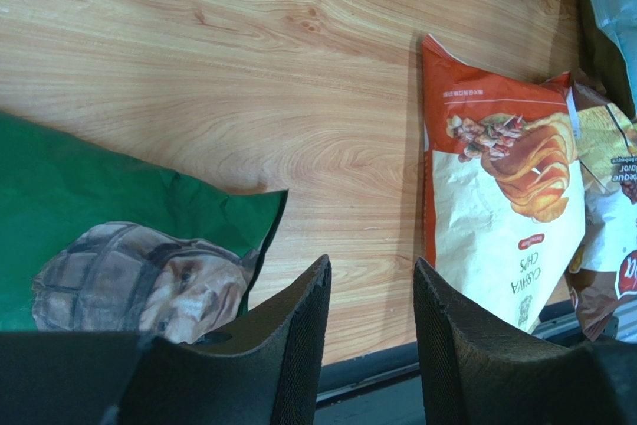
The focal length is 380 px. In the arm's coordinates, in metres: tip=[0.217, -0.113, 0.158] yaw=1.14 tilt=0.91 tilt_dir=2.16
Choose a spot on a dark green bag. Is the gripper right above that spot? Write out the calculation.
Dark green bag: pixel (70, 186)
Going straight down, the gripper lands at: (272, 224)
Offset right in the picture ≈ -0.100 m
Offset up in the picture ≈ 0.028 m
Picture right, in the arm's axes = (cos(yaw), sin(yaw)) = (cos(1.14), sin(1.14)) = (0.418, 0.909)
Picture up, in the arm's axes = (-sin(yaw), cos(yaw)) = (-0.909, 0.418)
Move = offset right · picture right + offset up · picture up = -0.100 · (0.418, 0.909) + 0.028 · (-0.909, 0.418) = (-0.067, -0.079) m
Goal = tip + move = (0.217, -0.113) + (-0.067, -0.079) = (0.150, -0.192) m
Distance to move = √((-0.067)² + (-0.079)²) = 0.104 m
Lined up (within 0.02 m)? 0.104 ≥ 0.02, so no
